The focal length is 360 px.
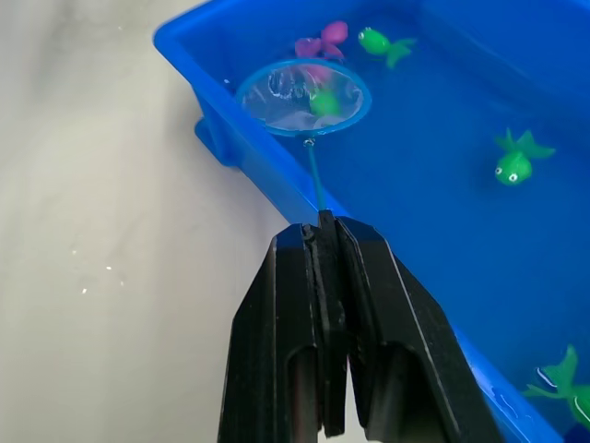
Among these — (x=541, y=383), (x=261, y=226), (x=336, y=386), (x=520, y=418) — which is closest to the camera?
(x=336, y=386)

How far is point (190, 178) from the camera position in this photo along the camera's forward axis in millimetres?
242

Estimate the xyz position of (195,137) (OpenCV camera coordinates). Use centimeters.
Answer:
(-7.0, -5.7, 25.5)

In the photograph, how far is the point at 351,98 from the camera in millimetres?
187

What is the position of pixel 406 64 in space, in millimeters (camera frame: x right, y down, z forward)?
(78, -108, 251)

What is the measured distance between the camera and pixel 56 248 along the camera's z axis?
225mm

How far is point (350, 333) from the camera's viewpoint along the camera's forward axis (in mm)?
63

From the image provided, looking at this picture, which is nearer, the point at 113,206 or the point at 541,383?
the point at 541,383

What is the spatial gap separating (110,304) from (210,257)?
0.206 ft

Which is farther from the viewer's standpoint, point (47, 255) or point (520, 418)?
point (47, 255)

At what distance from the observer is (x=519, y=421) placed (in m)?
0.109

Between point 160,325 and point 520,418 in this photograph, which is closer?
point 520,418

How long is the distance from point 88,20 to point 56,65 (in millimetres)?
60

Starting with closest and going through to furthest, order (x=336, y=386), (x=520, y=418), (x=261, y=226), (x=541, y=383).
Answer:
1. (x=336, y=386)
2. (x=520, y=418)
3. (x=541, y=383)
4. (x=261, y=226)

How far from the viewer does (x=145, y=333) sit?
19.9 centimetres

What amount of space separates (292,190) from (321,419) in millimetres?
99

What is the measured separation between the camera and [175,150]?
25.2 centimetres

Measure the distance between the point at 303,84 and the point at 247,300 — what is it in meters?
0.168

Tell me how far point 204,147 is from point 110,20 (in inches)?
7.41

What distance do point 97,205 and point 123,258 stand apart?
0.046 metres

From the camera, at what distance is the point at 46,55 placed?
31.3 centimetres

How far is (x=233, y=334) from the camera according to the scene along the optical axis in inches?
2.42

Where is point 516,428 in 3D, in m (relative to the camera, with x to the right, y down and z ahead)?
(0.068, 0.064, 0.109)
